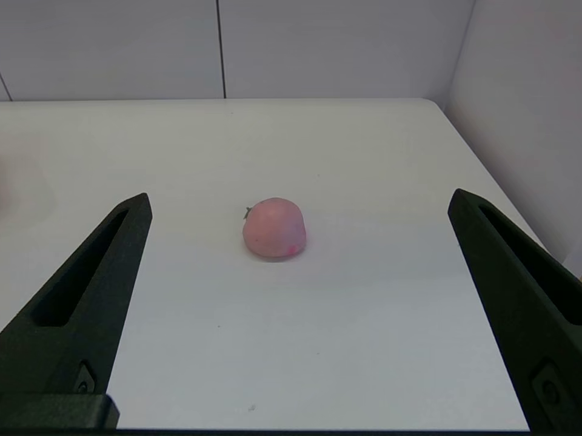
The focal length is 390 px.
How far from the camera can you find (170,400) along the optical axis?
10.08 inches

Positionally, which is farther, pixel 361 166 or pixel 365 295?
pixel 361 166

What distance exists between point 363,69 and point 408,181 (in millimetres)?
277

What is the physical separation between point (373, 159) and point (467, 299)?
0.770 feet

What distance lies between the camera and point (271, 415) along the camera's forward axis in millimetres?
252

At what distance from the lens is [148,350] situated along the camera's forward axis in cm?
28.5

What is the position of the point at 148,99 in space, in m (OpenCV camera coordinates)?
(-0.252, -0.209, 0.671)

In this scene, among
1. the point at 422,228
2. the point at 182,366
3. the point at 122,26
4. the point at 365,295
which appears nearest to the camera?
the point at 182,366

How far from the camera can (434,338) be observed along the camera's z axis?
303 mm

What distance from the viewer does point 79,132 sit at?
0.57m

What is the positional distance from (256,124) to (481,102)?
333mm

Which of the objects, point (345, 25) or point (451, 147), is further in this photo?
point (345, 25)

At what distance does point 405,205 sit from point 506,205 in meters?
0.11

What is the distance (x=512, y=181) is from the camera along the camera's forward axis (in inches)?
20.32

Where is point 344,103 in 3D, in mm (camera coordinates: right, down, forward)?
(88, -193, 666)

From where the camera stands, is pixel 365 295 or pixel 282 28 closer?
pixel 365 295

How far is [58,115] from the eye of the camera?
616 mm

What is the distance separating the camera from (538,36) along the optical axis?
18.63 inches

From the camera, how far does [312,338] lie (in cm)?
29.9

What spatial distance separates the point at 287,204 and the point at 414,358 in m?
0.16

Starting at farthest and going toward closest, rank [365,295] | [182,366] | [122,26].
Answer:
[122,26]
[365,295]
[182,366]

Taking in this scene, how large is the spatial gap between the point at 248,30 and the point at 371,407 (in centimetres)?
56.0

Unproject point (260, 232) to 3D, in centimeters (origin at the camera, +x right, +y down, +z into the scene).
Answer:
(-2.8, 1.3, 34.4)
